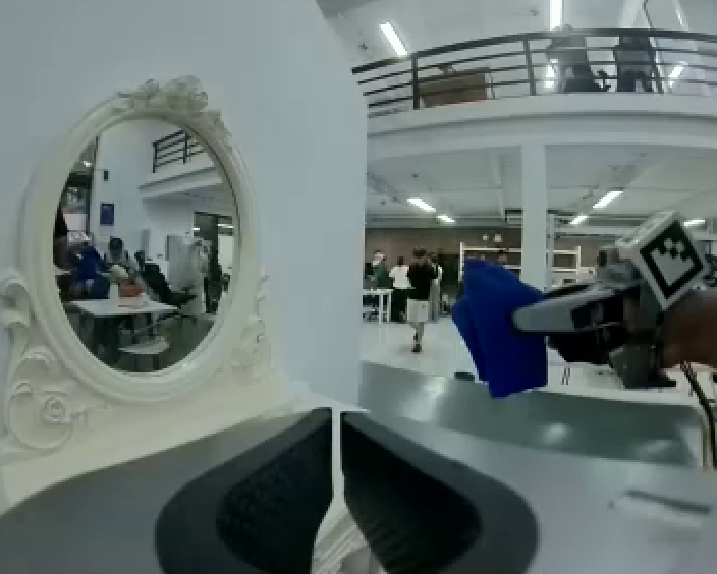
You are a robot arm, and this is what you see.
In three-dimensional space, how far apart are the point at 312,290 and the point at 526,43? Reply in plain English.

From the point at 312,290 to the point at 526,43 it is 357.4 centimetres.

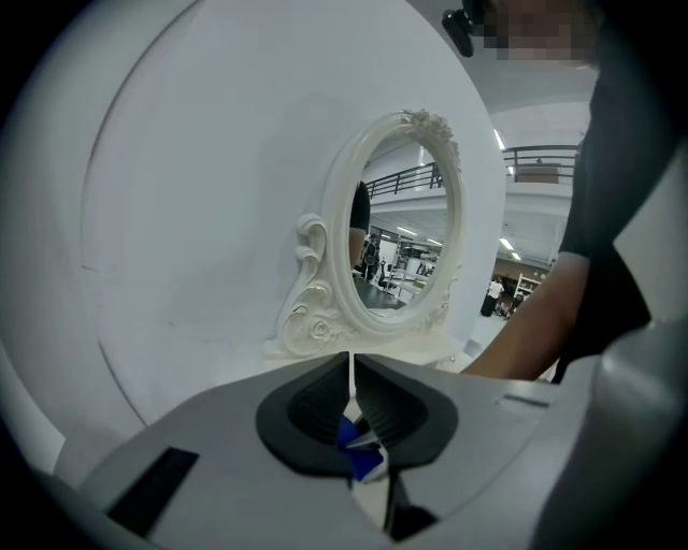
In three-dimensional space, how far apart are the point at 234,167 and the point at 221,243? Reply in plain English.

From the point at 234,167 to the point at 221,243 it is 15.0 centimetres.

